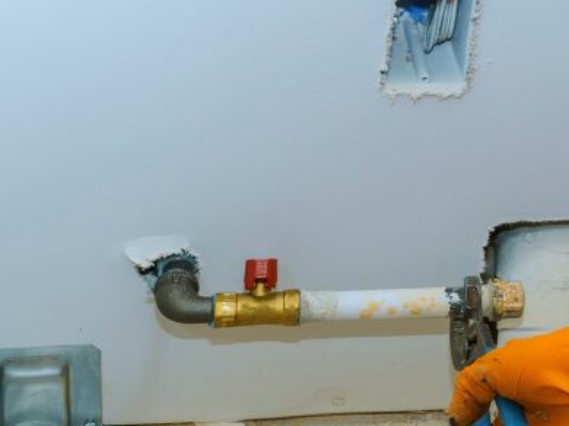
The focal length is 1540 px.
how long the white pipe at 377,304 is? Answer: 0.12 m
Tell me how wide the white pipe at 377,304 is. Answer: 0.02 m
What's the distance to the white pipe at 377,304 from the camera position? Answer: 1.21 m
